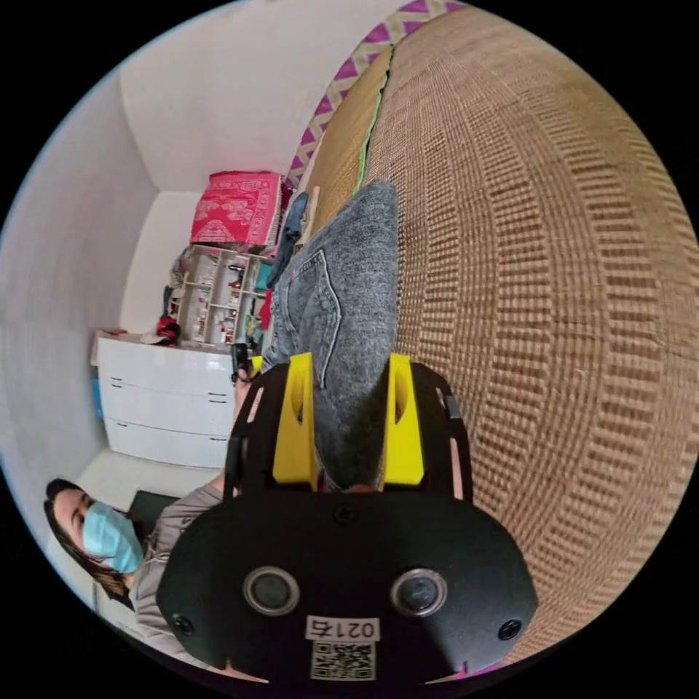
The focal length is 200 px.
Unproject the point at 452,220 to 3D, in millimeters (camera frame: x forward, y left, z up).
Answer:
(126, -76, 101)

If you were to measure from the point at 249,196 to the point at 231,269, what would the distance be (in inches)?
33.67

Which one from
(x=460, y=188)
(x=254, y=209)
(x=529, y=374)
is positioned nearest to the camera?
(x=529, y=374)

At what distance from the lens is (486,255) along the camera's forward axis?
104mm

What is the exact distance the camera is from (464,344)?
117 mm

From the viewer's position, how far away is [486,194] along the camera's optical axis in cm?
9.7

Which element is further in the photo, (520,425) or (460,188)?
(460,188)

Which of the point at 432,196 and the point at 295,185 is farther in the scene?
the point at 295,185

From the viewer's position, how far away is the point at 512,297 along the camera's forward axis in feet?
0.29

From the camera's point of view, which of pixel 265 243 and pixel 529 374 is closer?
pixel 529 374

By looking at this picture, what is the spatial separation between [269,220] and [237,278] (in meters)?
0.76

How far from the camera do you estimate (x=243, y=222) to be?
5.689 feet

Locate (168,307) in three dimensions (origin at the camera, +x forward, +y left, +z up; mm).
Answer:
(1825, 2165, 557)

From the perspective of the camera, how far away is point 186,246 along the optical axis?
1813mm

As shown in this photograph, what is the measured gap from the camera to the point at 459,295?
0.401 ft

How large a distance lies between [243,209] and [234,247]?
44.1 cm

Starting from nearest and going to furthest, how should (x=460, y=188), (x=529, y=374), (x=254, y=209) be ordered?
1. (x=529, y=374)
2. (x=460, y=188)
3. (x=254, y=209)

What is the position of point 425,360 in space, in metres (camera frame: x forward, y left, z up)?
(0.146, -0.054, -0.004)

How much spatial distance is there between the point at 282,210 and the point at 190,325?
1667mm

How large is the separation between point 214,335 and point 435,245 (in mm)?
2627

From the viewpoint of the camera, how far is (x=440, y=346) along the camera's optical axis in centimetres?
13.5

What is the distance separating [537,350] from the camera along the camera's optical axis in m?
0.08

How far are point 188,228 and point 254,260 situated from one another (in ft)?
3.38
